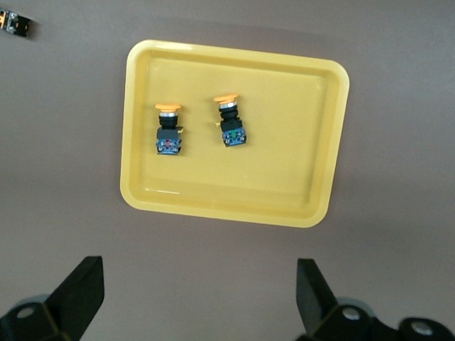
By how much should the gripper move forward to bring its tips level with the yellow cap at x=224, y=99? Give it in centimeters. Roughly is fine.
About 35 cm
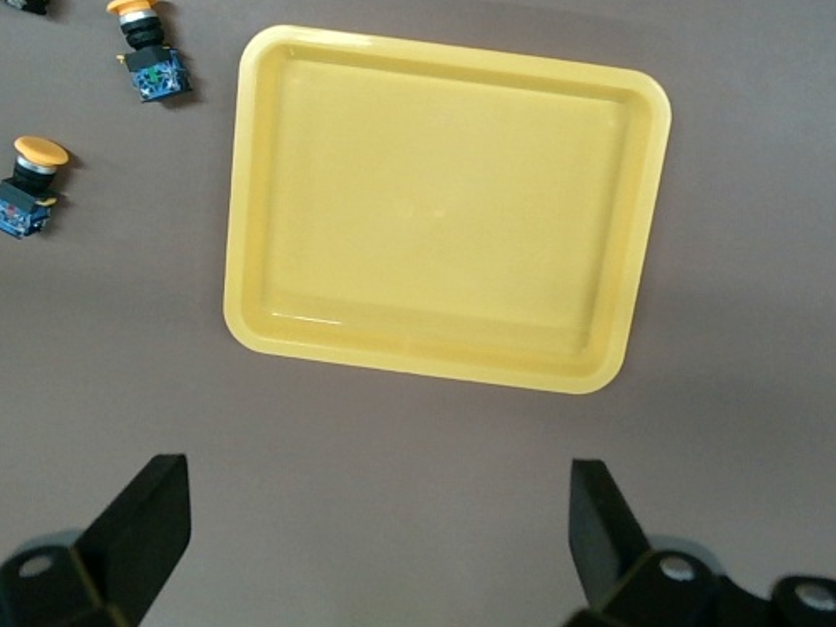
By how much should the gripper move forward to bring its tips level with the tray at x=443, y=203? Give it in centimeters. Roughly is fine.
About 39 cm
